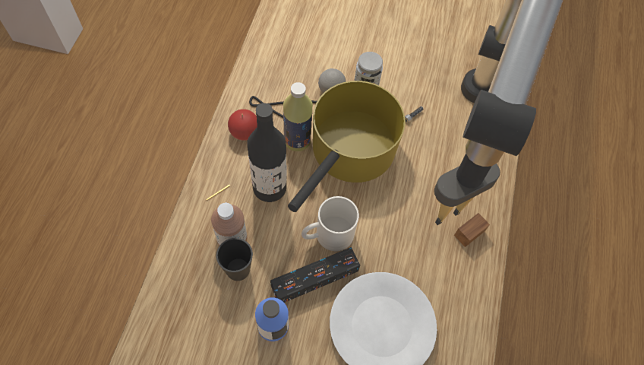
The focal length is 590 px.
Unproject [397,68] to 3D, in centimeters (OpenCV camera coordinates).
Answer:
(19.0, -28.6, 147.6)

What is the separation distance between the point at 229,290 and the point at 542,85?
5.940 feet

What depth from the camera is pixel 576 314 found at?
2.023 m

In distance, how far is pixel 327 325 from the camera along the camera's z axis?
1171 mm

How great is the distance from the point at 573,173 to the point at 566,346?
681 millimetres

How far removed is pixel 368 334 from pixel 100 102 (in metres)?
1.643

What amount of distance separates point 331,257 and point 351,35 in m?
0.628

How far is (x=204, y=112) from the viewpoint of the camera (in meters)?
2.331

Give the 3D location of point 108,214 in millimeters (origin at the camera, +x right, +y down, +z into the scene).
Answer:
(-771, 116, 2112)

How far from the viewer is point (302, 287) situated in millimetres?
1162

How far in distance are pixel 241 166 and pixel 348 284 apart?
14.42 inches

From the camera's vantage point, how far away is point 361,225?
1.274m

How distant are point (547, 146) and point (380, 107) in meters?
1.238

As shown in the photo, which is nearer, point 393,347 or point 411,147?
point 393,347

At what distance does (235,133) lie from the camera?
1.316 meters

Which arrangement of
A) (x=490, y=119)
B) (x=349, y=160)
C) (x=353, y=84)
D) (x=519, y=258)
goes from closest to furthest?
(x=490, y=119) < (x=349, y=160) < (x=353, y=84) < (x=519, y=258)

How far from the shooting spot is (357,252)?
124.5cm

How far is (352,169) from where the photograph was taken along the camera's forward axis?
1264 mm

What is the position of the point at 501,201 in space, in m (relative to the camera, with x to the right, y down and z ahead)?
(0.404, 0.044, 1.317)

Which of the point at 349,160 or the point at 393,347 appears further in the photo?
the point at 349,160

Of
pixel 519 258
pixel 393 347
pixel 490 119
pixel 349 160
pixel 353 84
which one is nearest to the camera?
pixel 490 119

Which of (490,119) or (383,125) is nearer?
(490,119)

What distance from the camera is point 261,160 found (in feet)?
3.690
